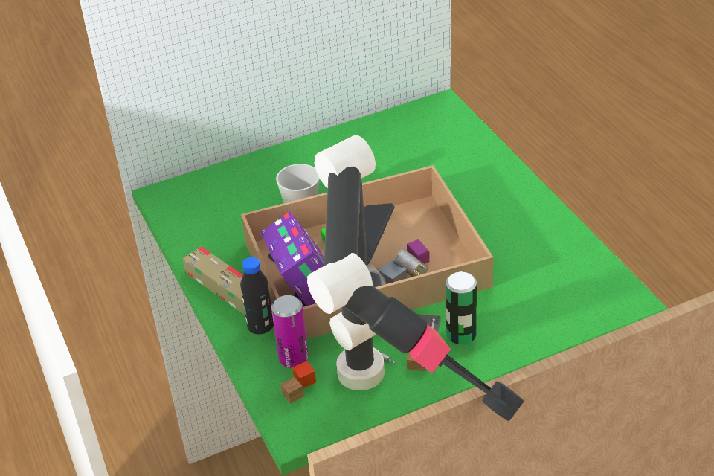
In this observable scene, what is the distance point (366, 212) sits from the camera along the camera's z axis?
2.311 m

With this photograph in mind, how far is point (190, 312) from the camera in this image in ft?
9.347

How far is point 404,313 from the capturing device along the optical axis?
5.547ft

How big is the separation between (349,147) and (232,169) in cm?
83.6

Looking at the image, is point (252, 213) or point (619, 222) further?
point (619, 222)

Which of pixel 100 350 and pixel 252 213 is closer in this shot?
pixel 252 213

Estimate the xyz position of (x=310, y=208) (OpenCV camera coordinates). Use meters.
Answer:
(-0.092, -0.058, 2.393)

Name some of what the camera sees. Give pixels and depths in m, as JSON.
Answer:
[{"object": "cube", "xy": [292, 390], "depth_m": 2.061}, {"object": "bottle", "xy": [256, 297], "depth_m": 2.147}]

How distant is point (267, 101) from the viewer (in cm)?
259.2

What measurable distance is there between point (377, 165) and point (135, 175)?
1.672 feet

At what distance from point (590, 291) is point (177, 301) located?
3.356ft

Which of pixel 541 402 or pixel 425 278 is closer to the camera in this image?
pixel 541 402

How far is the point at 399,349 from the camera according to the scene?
170.3 cm

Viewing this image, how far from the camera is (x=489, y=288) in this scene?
7.426ft

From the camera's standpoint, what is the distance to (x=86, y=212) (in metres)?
3.982

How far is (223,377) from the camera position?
3.026 metres

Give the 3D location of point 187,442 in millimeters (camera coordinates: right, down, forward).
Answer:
(-435, 525, 3109)

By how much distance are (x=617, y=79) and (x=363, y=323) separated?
265.7 centimetres
